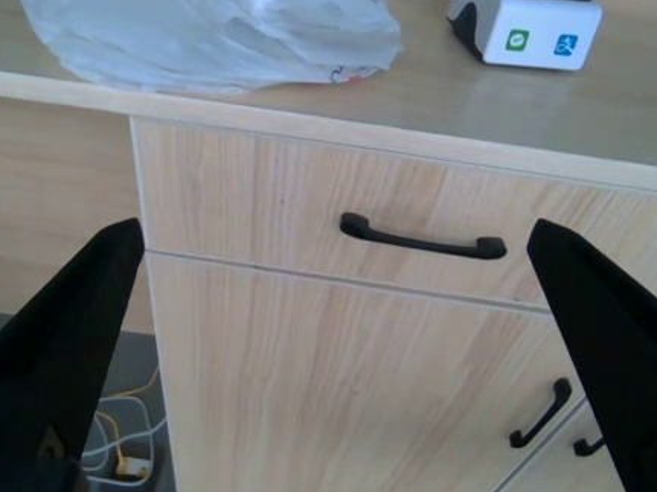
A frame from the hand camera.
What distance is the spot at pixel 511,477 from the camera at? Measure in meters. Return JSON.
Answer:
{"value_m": 0.604}
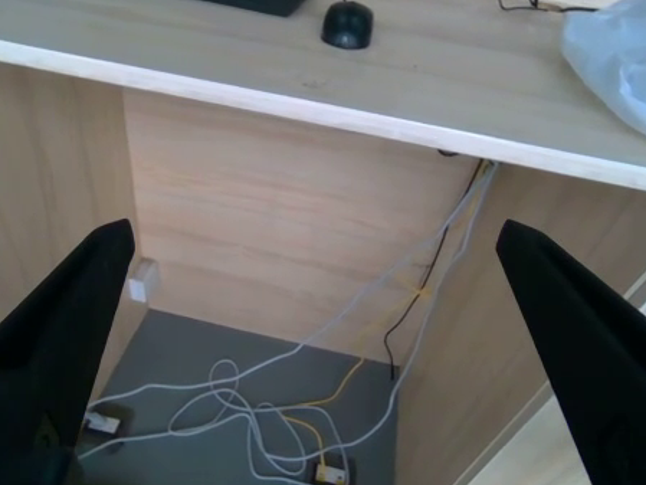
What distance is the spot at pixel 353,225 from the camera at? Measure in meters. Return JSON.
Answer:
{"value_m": 1.114}
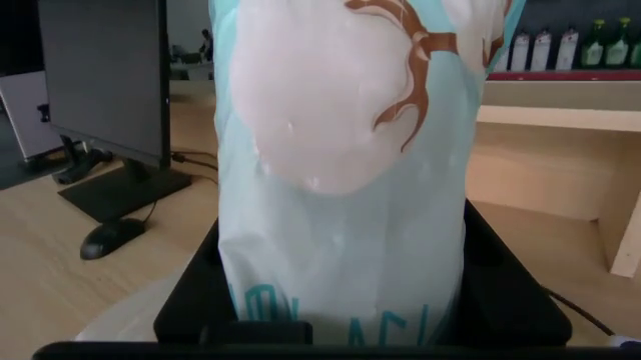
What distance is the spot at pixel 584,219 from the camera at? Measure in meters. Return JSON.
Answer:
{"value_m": 0.420}
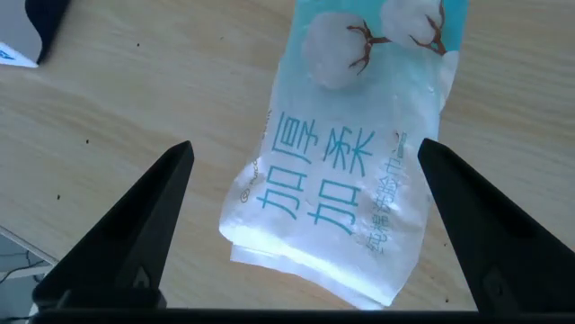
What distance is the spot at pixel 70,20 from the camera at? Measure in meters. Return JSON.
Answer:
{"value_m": 0.303}
